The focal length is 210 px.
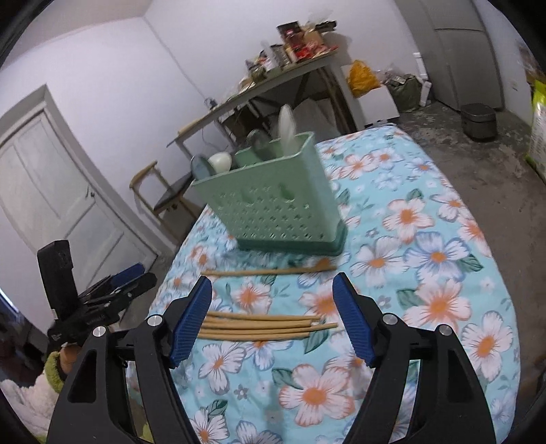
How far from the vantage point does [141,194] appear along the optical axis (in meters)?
1.510

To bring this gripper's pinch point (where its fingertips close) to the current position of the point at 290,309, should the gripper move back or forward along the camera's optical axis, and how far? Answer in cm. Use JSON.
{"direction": "forward", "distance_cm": 9.7}

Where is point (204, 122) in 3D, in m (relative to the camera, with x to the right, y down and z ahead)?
(-0.394, -0.613, 1.101)

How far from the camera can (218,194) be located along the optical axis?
0.275m

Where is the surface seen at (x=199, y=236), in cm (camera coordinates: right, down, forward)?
(-16.1, 2.3, 46.1)

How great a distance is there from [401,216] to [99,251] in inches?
77.45

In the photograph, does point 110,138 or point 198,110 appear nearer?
point 110,138

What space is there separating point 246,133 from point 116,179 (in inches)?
48.85

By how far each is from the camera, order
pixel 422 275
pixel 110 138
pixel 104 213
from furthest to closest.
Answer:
pixel 104 213 → pixel 110 138 → pixel 422 275

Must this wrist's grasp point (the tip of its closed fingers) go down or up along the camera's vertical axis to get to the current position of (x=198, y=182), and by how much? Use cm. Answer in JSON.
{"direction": "up", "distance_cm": 9.7}

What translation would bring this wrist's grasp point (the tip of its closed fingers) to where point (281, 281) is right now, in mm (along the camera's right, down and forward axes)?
(13, 36, 136)

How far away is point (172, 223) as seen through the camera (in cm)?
174.5

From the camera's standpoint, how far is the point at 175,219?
1781 mm

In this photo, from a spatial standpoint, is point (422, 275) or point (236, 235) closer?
point (422, 275)

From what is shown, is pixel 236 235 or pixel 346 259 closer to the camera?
pixel 346 259

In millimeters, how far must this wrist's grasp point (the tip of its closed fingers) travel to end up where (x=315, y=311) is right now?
108

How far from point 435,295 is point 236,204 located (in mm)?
258

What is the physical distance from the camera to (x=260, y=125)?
203.8 cm

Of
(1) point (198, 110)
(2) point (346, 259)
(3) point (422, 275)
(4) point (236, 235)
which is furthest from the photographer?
(1) point (198, 110)

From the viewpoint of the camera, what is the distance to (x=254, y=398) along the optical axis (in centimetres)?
15.9

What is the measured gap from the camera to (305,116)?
138.7cm

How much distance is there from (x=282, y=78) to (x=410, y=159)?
2.675 feet

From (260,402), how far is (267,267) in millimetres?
184

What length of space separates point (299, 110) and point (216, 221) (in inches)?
51.82

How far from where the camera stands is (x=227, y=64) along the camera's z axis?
183.1cm

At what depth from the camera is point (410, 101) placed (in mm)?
1313

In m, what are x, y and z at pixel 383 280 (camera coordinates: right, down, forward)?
(0.118, 0.057, 0.192)
